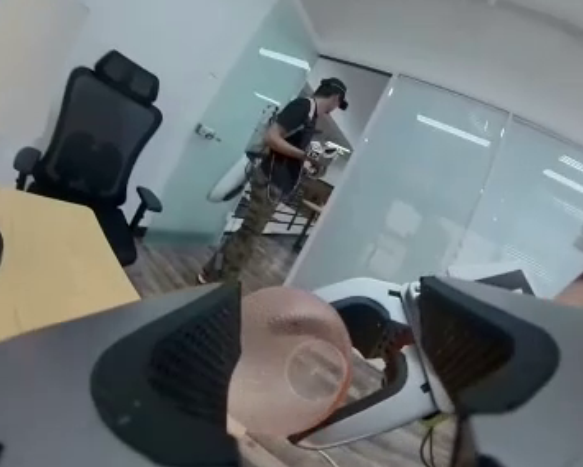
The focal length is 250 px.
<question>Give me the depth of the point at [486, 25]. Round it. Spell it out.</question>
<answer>one hundred thirty-three centimetres</answer>
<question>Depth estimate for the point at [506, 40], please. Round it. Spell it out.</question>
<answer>one hundred twenty-seven centimetres</answer>
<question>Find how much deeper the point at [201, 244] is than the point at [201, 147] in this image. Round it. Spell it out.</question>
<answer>sixty-two centimetres</answer>
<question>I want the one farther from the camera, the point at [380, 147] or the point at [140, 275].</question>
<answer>the point at [380, 147]</answer>
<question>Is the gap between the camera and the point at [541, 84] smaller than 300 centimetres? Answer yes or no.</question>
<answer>yes</answer>
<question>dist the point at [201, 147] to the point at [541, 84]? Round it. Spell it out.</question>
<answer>two hundred ninety-six centimetres</answer>
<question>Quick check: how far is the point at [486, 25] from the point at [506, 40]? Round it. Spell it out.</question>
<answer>twenty-five centimetres</answer>
